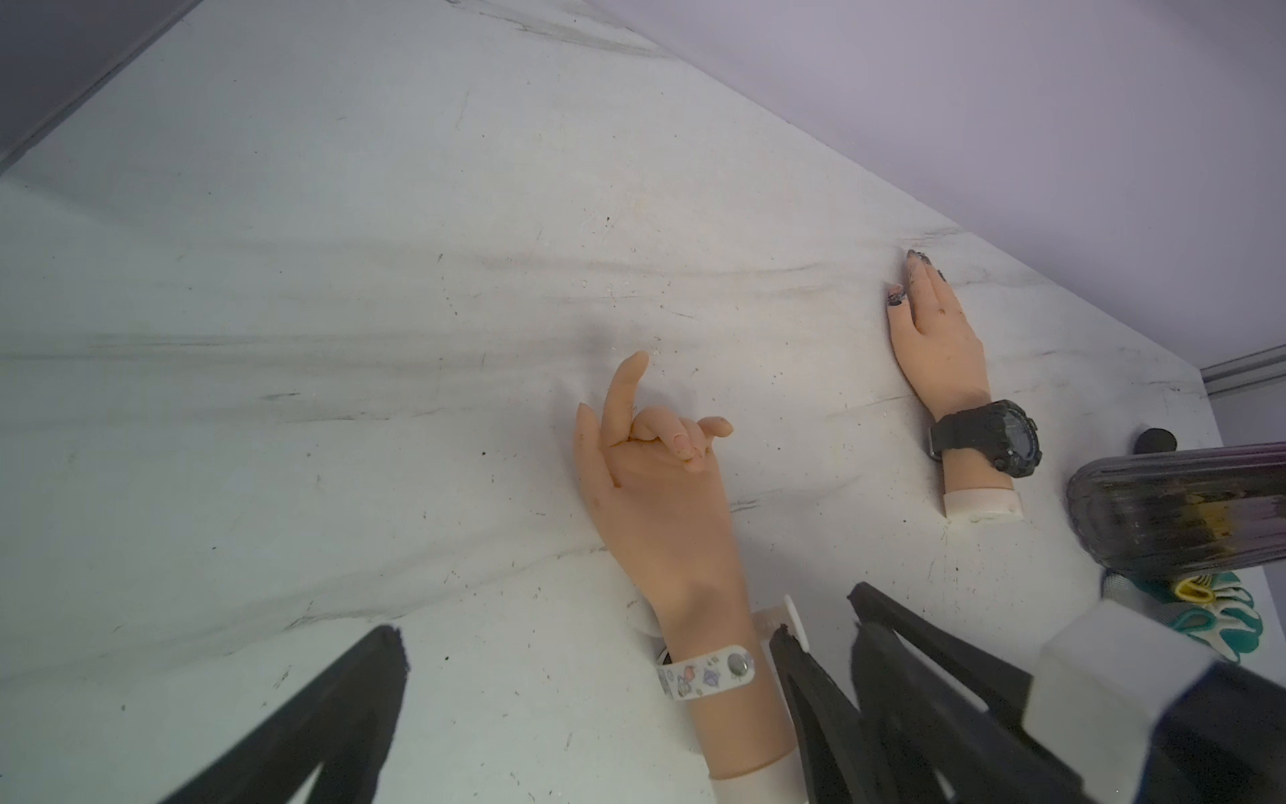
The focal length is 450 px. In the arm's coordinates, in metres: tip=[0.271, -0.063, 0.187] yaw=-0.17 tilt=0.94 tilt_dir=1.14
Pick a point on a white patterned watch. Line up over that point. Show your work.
White patterned watch: at (707, 671)
Going straight down, the gripper lands at: (524, 629)
Gap right in the picture ≈ 0.082 m
Gap up in the picture ≈ -0.016 m
Picture right, in the arm's axes = (cos(yaw), sin(yaw)) = (cos(-0.17), sin(-0.17)) = (0.986, -0.169)
Picture up, in the arm's axes = (-sin(yaw), cos(yaw)) = (0.169, 0.986)
Move = gap right × picture right + gap up × picture up = 0.082 × (0.986, -0.169) + (-0.016) × (0.169, 0.986) = (0.078, -0.030) m
New position = tip + move = (0.271, -0.063) + (0.078, -0.030) = (0.349, -0.093) m
Length of the move = √(0.078² + (-0.030)²) = 0.084 m
Lined up already (within 0.02 m)? 0.084 ≥ 0.02, so no
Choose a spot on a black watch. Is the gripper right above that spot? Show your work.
Black watch: at (988, 437)
Going straight down, the gripper lands at: (524, 629)
Gap right in the picture ≈ 0.320 m
Gap up in the picture ≈ 0.119 m
Picture right, in the arm's axes = (cos(yaw), sin(yaw)) = (cos(-0.17), sin(-0.17)) = (0.986, -0.169)
Picture up, in the arm's axes = (-sin(yaw), cos(yaw)) = (0.169, 0.986)
Move = gap right × picture right + gap up × picture up = 0.320 × (0.986, -0.169) + 0.119 × (0.169, 0.986) = (0.336, 0.063) m
New position = tip + move = (0.271, -0.063) + (0.336, 0.063) = (0.607, 0.000) m
Length of the move = √(0.336² + 0.063²) = 0.342 m
Lined up (within 0.02 m)? 0.342 ≥ 0.02, so no
